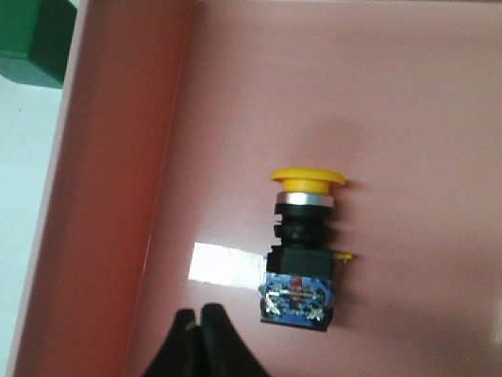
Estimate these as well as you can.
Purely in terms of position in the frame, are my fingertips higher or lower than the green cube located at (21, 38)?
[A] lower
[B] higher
[A]
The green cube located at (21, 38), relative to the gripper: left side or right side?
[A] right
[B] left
[B]
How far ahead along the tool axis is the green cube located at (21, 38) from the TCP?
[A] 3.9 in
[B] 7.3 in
[B]
